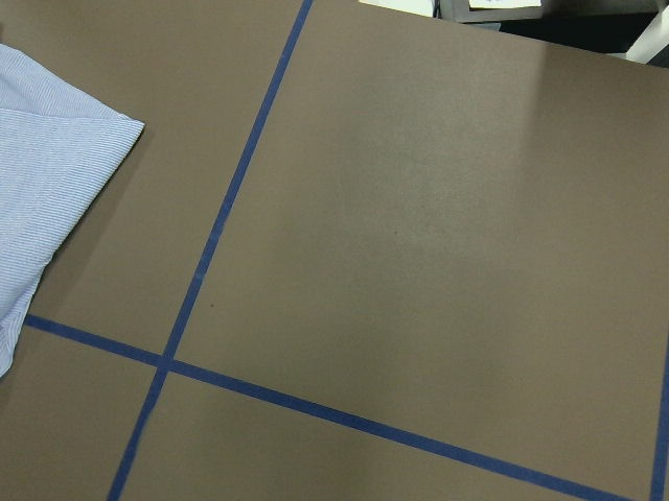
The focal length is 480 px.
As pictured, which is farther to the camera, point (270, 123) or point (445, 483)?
point (270, 123)

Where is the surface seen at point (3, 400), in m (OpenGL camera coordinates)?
(-0.277, -0.127, -0.402)

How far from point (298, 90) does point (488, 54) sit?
19.3 cm

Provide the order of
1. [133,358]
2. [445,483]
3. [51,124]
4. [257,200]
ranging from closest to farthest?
[445,483] < [133,358] < [257,200] < [51,124]

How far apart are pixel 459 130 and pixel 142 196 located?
1.000ft

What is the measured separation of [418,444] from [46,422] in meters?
0.303

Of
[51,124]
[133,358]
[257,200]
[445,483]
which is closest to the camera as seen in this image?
[445,483]

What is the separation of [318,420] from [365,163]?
9.12 inches

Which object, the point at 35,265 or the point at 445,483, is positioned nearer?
the point at 445,483

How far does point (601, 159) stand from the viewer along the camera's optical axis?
44.7 cm

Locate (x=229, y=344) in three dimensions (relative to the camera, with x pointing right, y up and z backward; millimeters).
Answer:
(-90, -81, -409)

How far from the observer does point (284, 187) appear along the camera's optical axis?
449 millimetres

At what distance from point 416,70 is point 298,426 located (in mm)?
351

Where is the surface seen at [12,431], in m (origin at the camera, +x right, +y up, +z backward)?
(-0.265, -0.150, -0.394)

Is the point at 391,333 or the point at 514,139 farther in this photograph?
the point at 514,139

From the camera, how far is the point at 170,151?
1.523 feet

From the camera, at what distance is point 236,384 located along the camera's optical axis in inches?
15.73

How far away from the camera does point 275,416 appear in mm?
391

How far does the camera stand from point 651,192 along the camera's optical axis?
17.17 inches

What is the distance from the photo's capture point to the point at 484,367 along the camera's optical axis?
0.397m

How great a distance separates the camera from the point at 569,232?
428 mm

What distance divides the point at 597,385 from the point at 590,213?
0.150 meters

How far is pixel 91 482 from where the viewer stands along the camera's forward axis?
38.1cm
